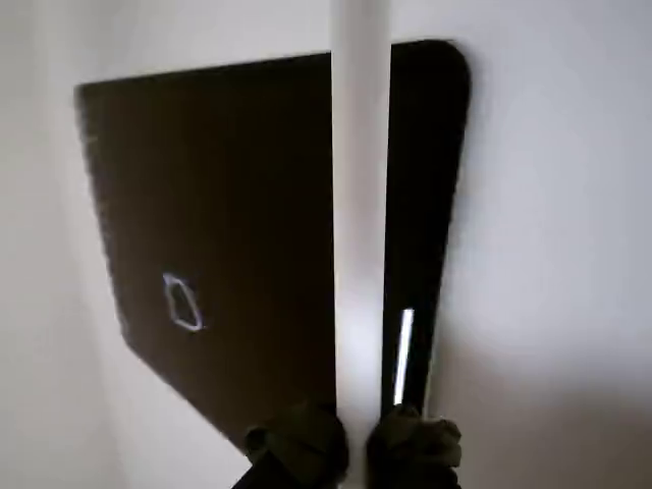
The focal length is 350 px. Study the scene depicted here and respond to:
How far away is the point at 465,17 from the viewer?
0.248 ft

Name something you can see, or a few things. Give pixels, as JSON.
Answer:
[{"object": "ipad", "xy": [224, 184]}, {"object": "apple pencil", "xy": [362, 203]}]
